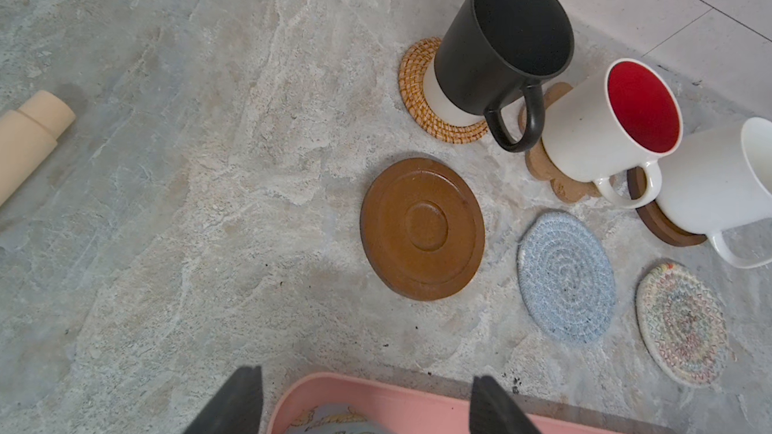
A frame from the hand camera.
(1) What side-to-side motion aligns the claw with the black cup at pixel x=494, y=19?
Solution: Something like 11.2 centimetres right.
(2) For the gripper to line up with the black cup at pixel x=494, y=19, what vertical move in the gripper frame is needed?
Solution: 4.2 centimetres up in the tool frame.
